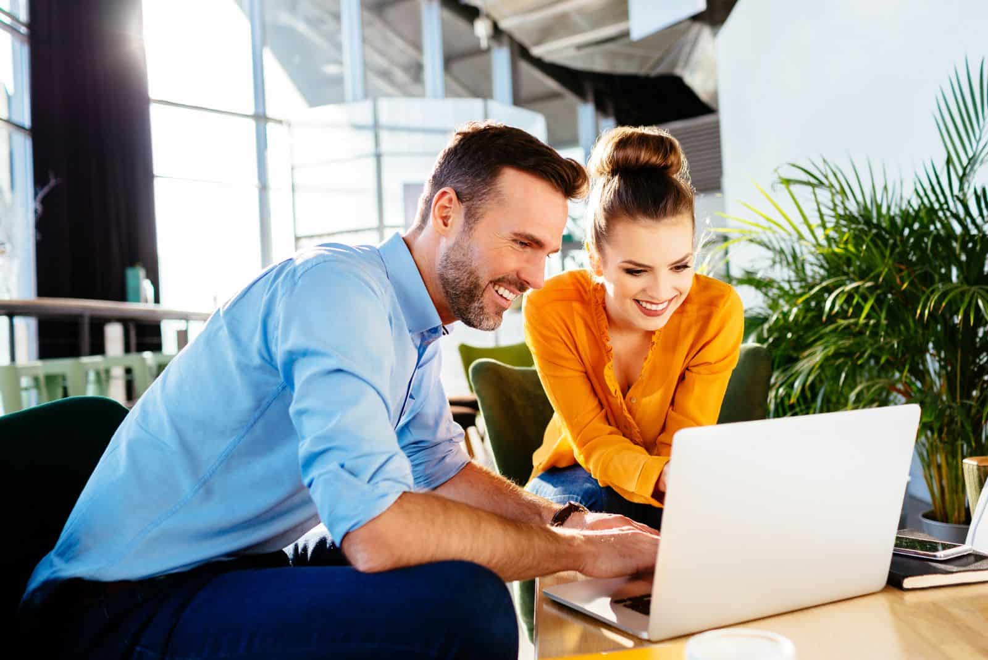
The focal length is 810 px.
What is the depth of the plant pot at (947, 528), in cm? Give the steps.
Edges: (920, 518), (967, 536)
True span ≈ 15.5 cm
Span in the image = √((967 − 920)² + (536 − 518)²) = 50 px
Depth = focal length × true span ÷ span in the image = 810 × 15.5 ÷ 50 = 251.1 cm
